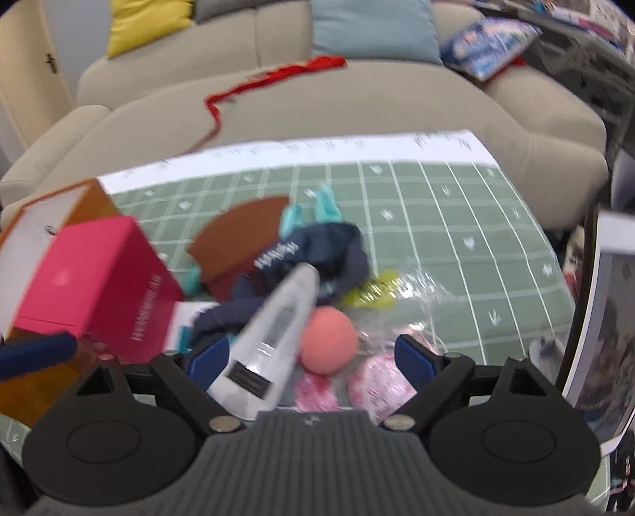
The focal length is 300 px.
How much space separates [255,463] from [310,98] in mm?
676

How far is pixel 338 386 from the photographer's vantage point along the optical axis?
0.226 metres

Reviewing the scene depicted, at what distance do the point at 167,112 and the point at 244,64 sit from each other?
1.356 feet

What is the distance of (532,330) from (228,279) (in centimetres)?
30.1

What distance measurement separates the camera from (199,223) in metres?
0.371

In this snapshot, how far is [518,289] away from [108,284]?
375 millimetres

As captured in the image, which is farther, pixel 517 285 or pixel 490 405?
pixel 517 285

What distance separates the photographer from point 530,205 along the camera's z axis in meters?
0.547

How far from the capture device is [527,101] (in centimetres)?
52.7

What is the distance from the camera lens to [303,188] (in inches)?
15.39

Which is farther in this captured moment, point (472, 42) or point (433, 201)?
point (472, 42)

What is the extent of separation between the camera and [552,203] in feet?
1.760

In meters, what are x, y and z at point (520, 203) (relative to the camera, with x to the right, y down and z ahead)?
(0.291, -0.090, 0.337)

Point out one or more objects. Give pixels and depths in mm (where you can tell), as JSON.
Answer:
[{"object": "yellow cushion", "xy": [146, 20]}, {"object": "red ribbon", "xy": [277, 75], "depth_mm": 655}, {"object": "puffy navy garment", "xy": [317, 258]}, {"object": "beige upholstered sofa", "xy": [357, 103], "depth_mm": 554}, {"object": "green mat", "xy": [456, 222], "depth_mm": 327}, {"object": "smooth magenta box", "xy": [95, 286], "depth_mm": 170}]

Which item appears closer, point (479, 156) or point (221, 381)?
point (221, 381)

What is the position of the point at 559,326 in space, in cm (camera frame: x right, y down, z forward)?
(25.7, 6.1, 22.5)

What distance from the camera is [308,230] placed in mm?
273

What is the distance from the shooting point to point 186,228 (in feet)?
1.207
